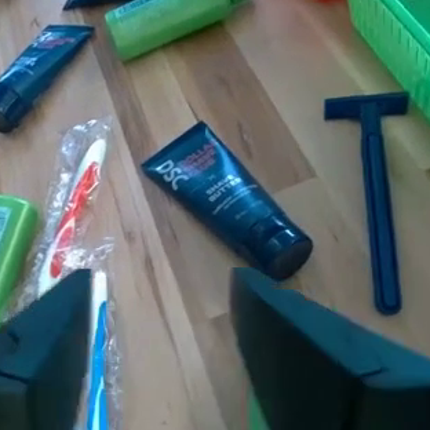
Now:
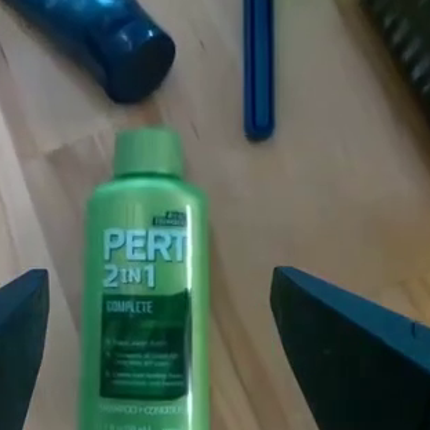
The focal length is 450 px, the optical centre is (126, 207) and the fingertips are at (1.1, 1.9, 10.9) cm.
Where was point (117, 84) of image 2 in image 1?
[269, 272]
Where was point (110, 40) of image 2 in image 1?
[264, 243]
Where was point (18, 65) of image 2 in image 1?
[187, 247]
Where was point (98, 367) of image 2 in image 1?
out of view
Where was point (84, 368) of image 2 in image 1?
out of view
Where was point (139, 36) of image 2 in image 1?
[287, 241]
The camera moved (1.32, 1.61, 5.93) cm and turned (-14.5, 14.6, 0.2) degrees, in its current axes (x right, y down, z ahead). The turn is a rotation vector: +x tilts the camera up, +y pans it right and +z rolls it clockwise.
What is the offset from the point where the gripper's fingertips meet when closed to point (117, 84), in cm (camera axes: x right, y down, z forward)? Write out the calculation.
Match in image 1: (269, 272)
Lens distortion: small
With the camera's turn undone = (269, 272) rotated by (14.5, -14.6, -0.2) degrees = (149, 156)
Parallax in y = 156 - 84 = 72 px
Pixels from centre = 156 - 207 = -51 px
Depth = (focal length * move down - pixels from centre * move ahead) / parallax = (450 * 1.61 - (-51) * 5.93) / 72 = (724.5 - (-302.43)) / 72 = 1026.93 / 72 = 14.3 cm
Right of the camera = (x - centre x) * depth / focal length = (117 - 126) * 14.3 / 450 = -0.3 cm
Down from the camera = (y - centre y) * depth / focal length = (84 - 207) * 14.3 / 450 = -3.9 cm
Offset = (right, down, depth) - fingertips = (-0.3, -3.9, 14.3) - (1.1, 1.9, 10.9) = (-1.4, -5.8, 3.4) cm
If I closed now, would that point be between the fingertips? no
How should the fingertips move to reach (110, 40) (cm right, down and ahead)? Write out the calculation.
Match in image 1: (264, 243)
Lens distortion: small
With the camera's turn undone = (264, 243) rotated by (14.5, -14.6, -0.2) degrees = (145, 128)
Parallax in y = 128 - 40 = 88 px
Pixels from centre = 128 - 207 = -79 px
Depth = (focal length * move down - pixels from centre * move ahead) / parallax = (450 * 1.61 - (-79) * 5.93) / 88 = (724.5 - (-468.47)) / 88 = 1192.97 / 88 = 13.6 cm
Right of the camera = (x - centre x) * depth / focal length = (110 - 126) * 13.6 / 450 = -0.5 cm
Down from the camera = (y - centre y) * depth / focal length = (40 - 207) * 13.6 / 450 = -5.0 cm
Offset = (right, down, depth) - fingertips = (-0.5, -5.0, 13.6) - (1.1, 1.9, 10.9) = (-1.6, -6.9, 2.7) cm
If I closed now, would that point be between the fingertips? no
